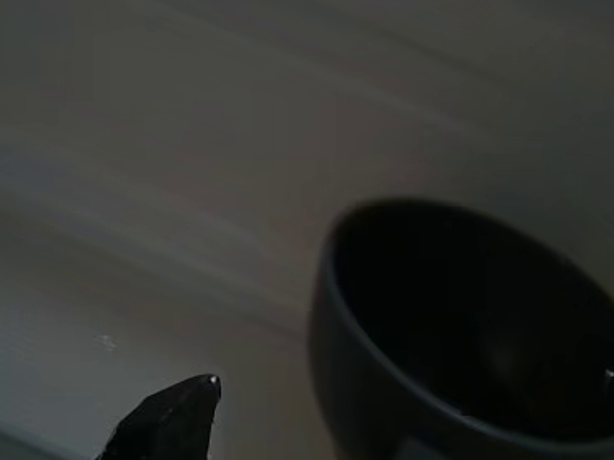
Operator: Is the camera more than 7 centimetres away from pixel (352,333)? (Y/N)
Robot: Y
Operator: Between pixel (220,310) and pixel (182,423), what's closest to the camera?
Robot: Pixel (182,423)
Operator: Estimate how far from the lens pixel (226,270) is.
Robot: 29.5 centimetres
Operator: Depth reading at pixel (66,207)?
Robot: 30.4 centimetres
Operator: What is the depth value of pixel (387,375)?
Robot: 16.4 centimetres
Operator: How far does pixel (226,270) sit from pixel (220,310)?
Robot: 1.8 centimetres
